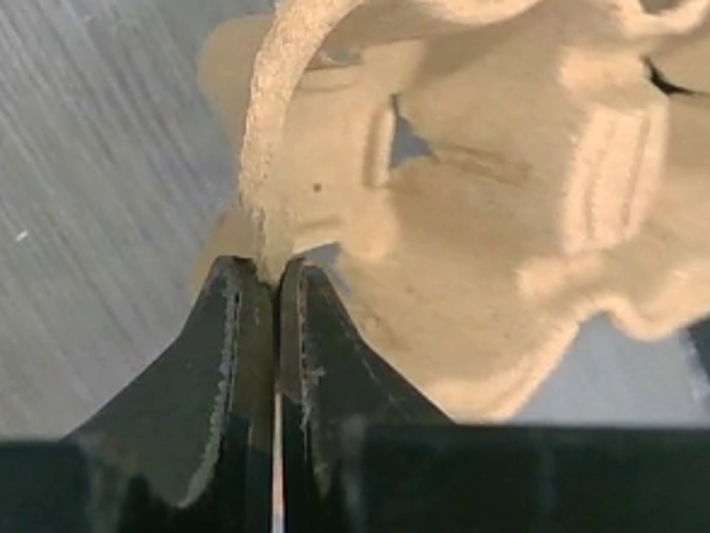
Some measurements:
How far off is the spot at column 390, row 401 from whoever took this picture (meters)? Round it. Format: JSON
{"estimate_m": 0.09}

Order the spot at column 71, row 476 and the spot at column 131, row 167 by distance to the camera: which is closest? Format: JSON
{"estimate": "spot at column 71, row 476"}

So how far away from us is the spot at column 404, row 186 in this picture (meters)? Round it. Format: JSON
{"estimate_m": 0.25}

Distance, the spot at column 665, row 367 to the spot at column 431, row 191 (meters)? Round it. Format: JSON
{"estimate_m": 0.13}

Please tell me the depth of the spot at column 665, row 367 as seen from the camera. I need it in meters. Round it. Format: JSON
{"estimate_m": 0.34}

